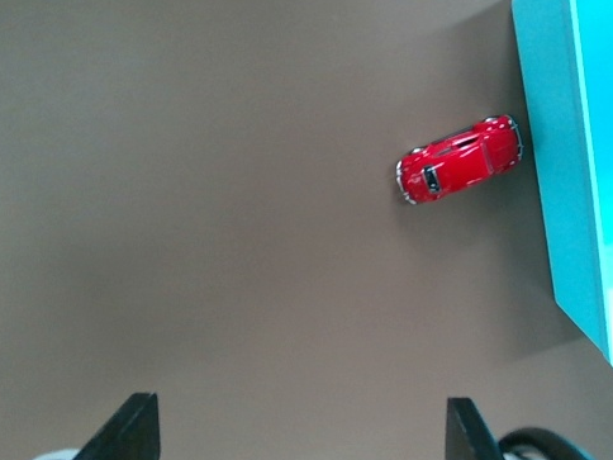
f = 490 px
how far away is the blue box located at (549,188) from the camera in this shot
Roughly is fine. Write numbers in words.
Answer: Forty centimetres.
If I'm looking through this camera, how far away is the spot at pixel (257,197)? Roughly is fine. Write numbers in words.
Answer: Forty-one centimetres.
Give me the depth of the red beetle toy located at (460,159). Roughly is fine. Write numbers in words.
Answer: Thirty-nine centimetres.
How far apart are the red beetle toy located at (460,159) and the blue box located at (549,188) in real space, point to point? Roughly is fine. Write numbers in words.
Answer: Nine centimetres.
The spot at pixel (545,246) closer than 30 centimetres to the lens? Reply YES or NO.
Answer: NO.
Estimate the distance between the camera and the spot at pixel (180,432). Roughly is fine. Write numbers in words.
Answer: Forty-seven centimetres.
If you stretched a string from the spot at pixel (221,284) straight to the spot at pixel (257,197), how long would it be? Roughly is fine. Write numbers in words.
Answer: Eight centimetres.
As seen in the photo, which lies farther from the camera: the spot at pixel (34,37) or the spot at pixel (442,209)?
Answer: The spot at pixel (442,209).
